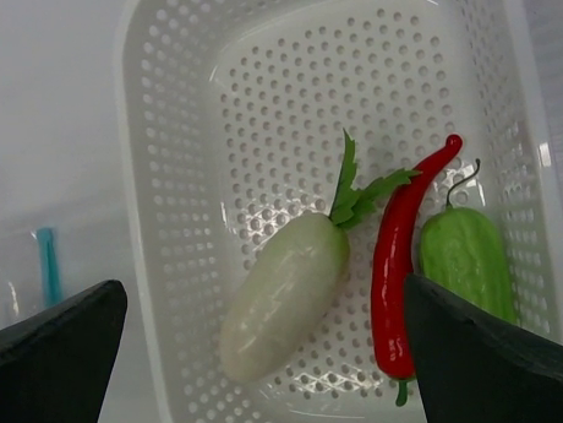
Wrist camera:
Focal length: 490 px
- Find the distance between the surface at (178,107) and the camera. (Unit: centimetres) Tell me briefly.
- Roughly 35.6 cm from the viewpoint.
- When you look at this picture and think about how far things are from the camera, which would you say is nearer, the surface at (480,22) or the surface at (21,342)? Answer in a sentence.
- The surface at (21,342) is the nearer one.
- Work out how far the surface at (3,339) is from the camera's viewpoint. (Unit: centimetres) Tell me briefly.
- Looks like 9.6 cm.
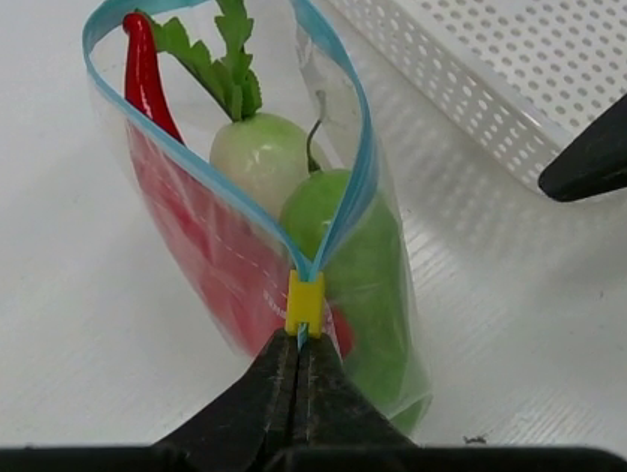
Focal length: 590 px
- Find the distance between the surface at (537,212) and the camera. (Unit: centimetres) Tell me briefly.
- Roughly 35.2 cm from the viewpoint.
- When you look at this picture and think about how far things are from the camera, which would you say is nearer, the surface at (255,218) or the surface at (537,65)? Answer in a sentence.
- The surface at (255,218) is the nearer one.
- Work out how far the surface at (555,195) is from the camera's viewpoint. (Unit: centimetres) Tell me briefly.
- Looks like 13.3 cm.
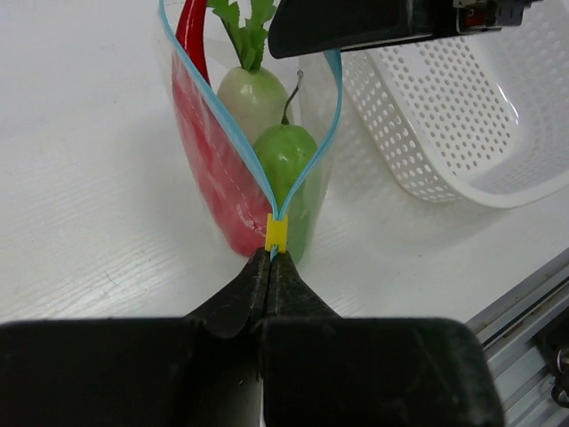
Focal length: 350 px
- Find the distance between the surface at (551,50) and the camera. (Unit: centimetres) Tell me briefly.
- Roughly 35.7 cm from the viewpoint.
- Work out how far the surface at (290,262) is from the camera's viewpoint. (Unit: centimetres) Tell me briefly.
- Looks like 12.5 cm.
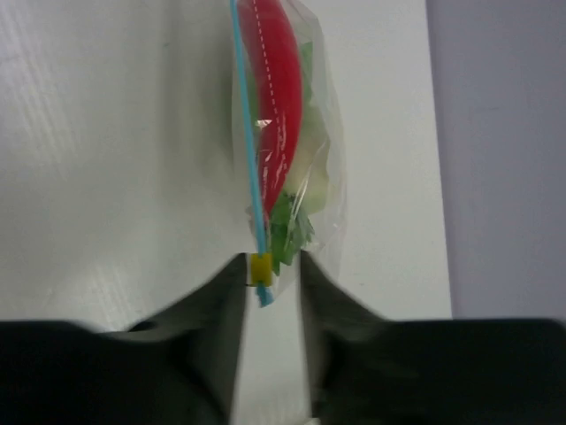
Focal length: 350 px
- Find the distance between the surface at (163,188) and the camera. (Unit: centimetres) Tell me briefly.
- Roughly 24.9 cm from the viewpoint.
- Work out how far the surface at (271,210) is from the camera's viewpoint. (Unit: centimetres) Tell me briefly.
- Looks like 17.4 cm.
